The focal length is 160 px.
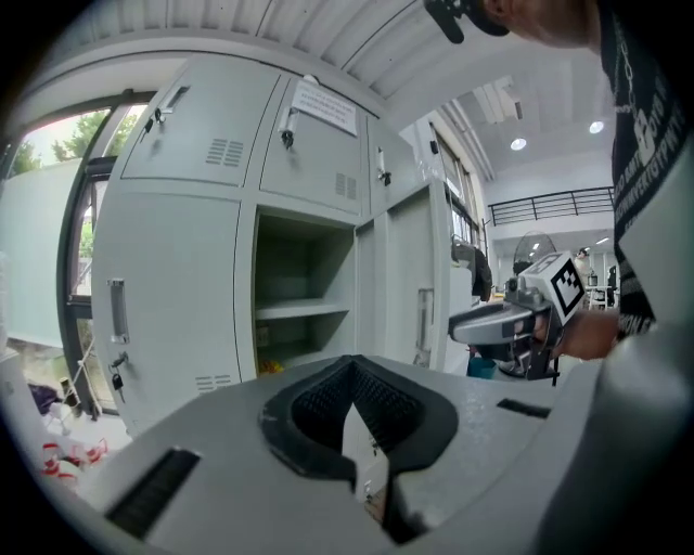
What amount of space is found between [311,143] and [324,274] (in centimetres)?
41.2

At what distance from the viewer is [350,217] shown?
0.41 m

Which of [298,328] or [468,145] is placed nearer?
[298,328]

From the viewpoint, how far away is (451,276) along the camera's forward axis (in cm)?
63.3

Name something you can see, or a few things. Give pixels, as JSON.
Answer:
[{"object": "door", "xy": [416, 282]}]

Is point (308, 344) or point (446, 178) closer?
point (308, 344)

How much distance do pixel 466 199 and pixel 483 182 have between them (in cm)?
209.3

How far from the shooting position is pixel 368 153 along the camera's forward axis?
45.8 centimetres

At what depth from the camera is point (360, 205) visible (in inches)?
17.02

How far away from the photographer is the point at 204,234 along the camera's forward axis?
0.23 meters

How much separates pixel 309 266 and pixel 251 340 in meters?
0.43

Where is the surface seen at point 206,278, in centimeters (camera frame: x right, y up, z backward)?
(-24.4, -0.3, -23.1)

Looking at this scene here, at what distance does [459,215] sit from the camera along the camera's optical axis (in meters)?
3.01

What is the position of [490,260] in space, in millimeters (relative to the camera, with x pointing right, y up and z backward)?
(3945, 440, -3682)

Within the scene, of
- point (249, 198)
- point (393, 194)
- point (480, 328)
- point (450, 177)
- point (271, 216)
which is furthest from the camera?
point (450, 177)

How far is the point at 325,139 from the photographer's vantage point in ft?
1.21

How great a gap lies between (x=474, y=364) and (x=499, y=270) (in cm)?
424.7

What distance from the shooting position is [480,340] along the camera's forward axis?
0.15 m
